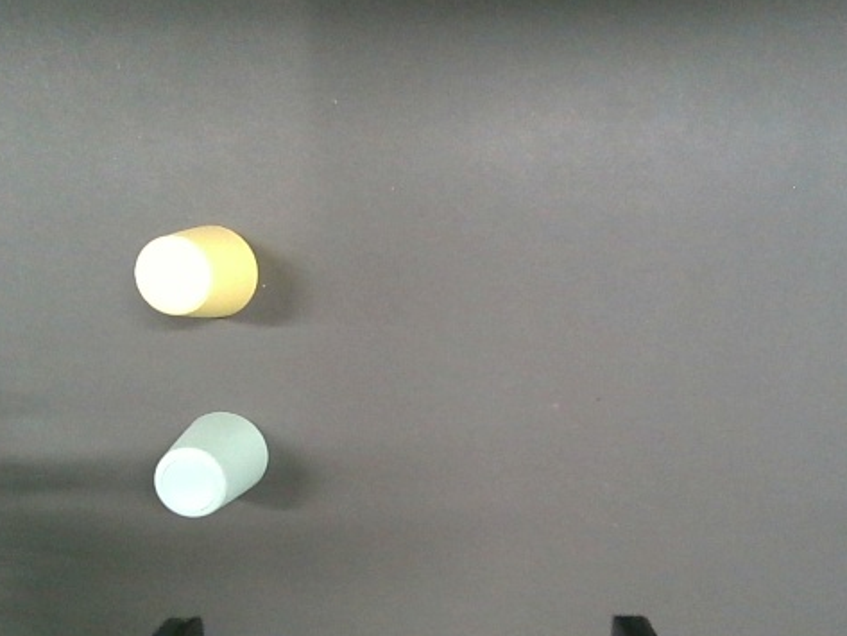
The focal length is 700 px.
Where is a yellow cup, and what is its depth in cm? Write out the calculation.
Location: (194, 273)
Edge pixels: (196, 228), (196, 316)
Size in pixels = 316 - 228 = 88 px
Physical size ≈ 6.8 cm
Distance from the camera = focal length * physical size / size in pixels = 700 * 6.8 / 88 = 54.1 cm
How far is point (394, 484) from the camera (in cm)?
61.6
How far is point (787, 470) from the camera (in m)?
0.607
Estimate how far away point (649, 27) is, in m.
0.533
